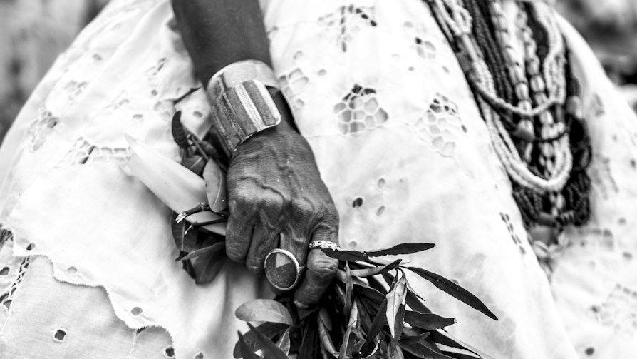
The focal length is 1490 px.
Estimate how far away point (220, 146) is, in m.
1.173
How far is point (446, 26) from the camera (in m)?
1.277
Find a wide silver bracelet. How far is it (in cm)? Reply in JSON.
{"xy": [242, 102], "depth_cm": 115.8}
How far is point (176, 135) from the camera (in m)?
1.174
